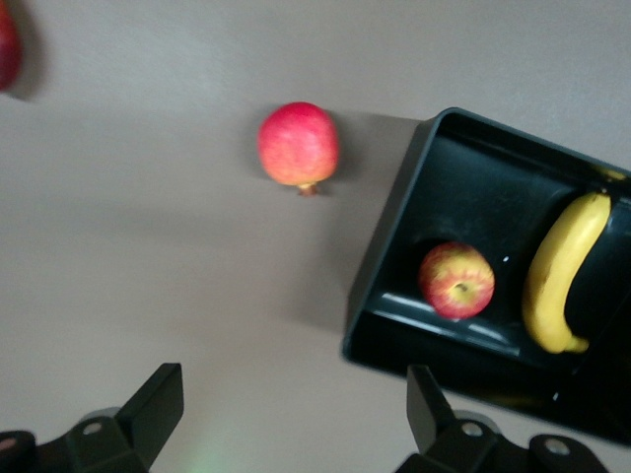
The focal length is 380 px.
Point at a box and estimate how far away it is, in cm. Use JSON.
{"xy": [478, 182], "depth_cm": 40.5}
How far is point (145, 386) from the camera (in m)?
0.13
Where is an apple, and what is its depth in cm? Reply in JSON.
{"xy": [456, 278], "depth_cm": 36.8}
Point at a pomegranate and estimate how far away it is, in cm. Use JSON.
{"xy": [299, 148], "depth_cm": 33.1}
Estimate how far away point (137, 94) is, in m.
0.39
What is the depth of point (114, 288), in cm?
46.0
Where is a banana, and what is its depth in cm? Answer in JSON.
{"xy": [573, 236], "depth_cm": 38.3}
